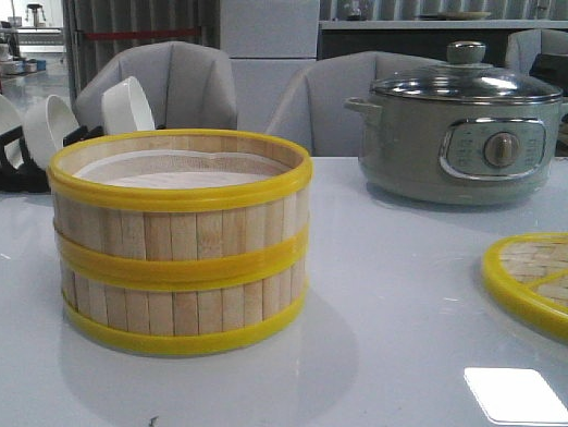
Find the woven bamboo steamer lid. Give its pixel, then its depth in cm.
(526, 276), 46.8 cm
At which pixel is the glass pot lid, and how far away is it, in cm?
(466, 74), 69.7 cm
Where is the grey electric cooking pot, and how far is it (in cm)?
(419, 151), 66.5 cm
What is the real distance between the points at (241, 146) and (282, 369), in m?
0.245
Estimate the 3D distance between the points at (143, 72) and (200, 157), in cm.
113.6
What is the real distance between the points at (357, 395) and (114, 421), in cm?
16.3
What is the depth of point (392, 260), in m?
0.562
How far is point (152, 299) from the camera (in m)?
0.385
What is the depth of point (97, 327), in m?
0.412
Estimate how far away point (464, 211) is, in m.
0.686
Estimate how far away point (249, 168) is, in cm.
53.4
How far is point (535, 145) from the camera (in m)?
0.637
